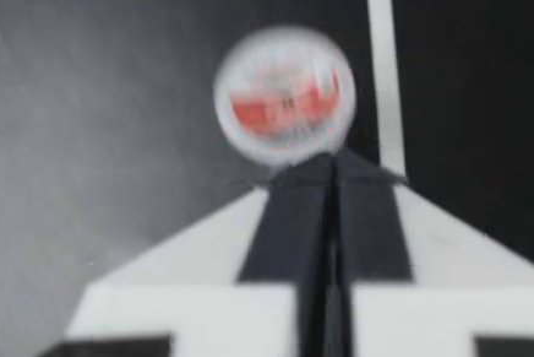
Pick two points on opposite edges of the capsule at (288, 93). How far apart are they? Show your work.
True size: about 5.4 cm
Endpoints: (217, 117), (352, 73)
Size in pixels = sqrt((352 - 217)^2 + (117 - 73)^2) = 142 px
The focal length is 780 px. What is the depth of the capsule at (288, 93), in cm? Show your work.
Depth = focal length * true size / size in pixels = 780 * 5.4 / 142 = 29.7 cm
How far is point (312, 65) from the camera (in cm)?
29.7
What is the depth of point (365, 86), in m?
0.319
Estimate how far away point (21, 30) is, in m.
0.349
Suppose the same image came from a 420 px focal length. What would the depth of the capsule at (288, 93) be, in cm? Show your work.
Depth = focal length * true size / size in pixels = 420 * 5.4 / 142 = 16.0 cm
